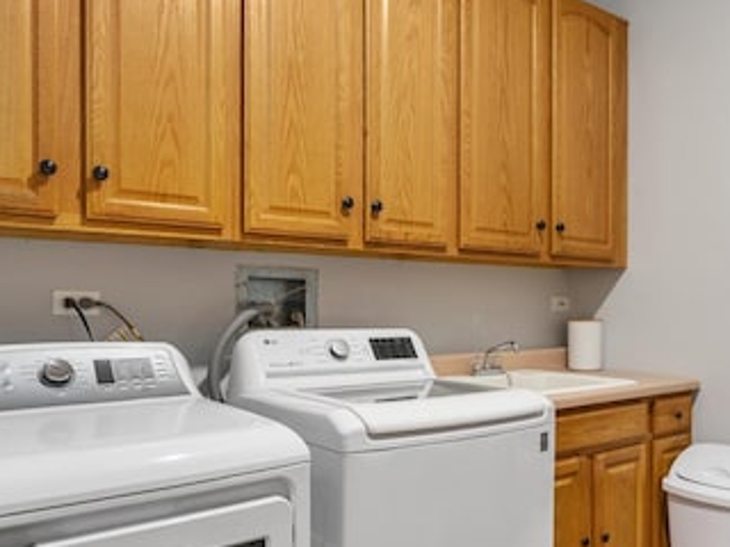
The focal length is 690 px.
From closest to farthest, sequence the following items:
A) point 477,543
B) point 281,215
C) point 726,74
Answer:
point 477,543 → point 281,215 → point 726,74

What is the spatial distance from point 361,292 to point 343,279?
0.09 metres

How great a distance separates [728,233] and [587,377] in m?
0.78

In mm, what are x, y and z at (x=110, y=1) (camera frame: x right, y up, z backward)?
(-586, 638, -1766)

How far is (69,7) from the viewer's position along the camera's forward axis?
173cm

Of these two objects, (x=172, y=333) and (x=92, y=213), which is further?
(x=172, y=333)

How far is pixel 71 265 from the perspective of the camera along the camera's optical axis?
79.1 inches

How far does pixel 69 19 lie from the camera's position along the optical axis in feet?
5.69

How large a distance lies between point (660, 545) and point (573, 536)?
520mm

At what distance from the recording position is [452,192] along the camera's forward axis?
2.33 metres

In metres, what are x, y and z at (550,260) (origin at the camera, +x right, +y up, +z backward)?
(0.73, 0.05, -2.61)

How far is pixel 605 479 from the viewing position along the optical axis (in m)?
2.22

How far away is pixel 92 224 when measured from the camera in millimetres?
1743

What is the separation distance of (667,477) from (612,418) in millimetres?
343

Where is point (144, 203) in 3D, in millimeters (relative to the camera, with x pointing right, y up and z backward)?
(-527, 165, -1788)

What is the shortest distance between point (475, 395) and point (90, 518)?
3.10 ft

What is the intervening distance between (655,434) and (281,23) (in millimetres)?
1873

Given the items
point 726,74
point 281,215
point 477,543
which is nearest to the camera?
point 477,543

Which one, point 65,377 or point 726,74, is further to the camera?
point 726,74

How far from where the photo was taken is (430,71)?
7.50 ft

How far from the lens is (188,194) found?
184 cm

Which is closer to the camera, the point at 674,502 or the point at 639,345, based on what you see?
the point at 674,502

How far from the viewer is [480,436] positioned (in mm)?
1606
